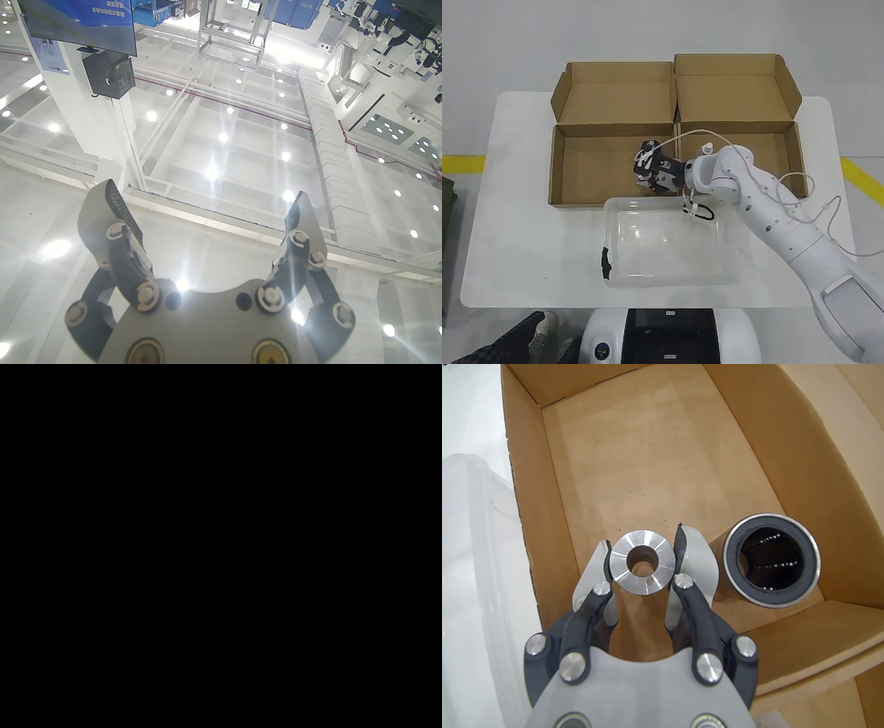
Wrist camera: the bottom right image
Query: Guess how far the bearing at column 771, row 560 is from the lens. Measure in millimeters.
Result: 127 mm
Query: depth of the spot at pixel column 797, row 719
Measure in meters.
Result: 0.146 m
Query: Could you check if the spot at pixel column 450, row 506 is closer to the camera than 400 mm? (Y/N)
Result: Y
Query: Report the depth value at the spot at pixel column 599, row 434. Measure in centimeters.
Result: 18.9 cm
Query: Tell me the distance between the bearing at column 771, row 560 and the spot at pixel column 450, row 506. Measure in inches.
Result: 13.6 in
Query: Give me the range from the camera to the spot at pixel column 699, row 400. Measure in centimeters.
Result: 19.0 cm
